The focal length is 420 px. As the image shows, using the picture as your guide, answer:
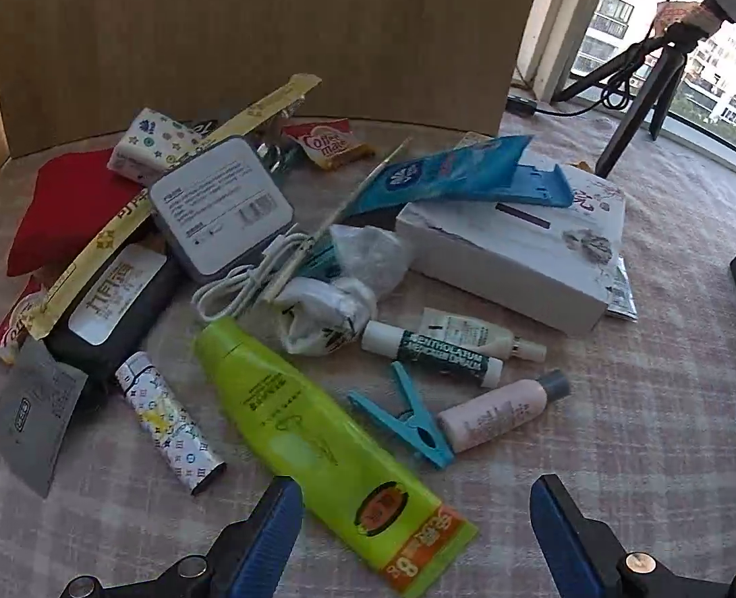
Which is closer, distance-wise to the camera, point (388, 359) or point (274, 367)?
point (274, 367)

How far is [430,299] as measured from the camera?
0.231 meters

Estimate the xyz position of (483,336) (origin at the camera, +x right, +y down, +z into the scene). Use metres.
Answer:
(0.060, 0.019, 0.210)

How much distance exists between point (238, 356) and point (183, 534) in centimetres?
8.7

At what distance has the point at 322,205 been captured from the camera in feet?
0.893

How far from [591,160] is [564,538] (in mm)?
367

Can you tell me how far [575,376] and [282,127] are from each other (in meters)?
0.265

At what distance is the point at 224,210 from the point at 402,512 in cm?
17.9

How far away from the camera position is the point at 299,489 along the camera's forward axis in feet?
0.353

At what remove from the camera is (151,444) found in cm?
17.6

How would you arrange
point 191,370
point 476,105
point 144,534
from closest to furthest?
point 144,534 < point 191,370 < point 476,105

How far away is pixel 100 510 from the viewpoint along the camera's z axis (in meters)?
0.155

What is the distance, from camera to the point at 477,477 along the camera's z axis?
17.4 centimetres

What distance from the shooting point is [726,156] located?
1.344ft

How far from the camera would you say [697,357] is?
0.721 feet

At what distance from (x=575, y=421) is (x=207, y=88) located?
383 mm

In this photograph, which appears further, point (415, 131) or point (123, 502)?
point (415, 131)

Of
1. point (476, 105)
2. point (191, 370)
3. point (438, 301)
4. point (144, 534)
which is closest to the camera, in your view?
point (144, 534)

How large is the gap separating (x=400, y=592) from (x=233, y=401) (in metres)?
0.110

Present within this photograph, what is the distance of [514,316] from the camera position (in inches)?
8.93

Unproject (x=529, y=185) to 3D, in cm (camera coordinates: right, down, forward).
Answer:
(9.3, -7.0, 22.8)

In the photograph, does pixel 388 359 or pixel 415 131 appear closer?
pixel 388 359

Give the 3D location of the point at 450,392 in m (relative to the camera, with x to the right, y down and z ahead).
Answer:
(0.041, 0.046, 0.198)
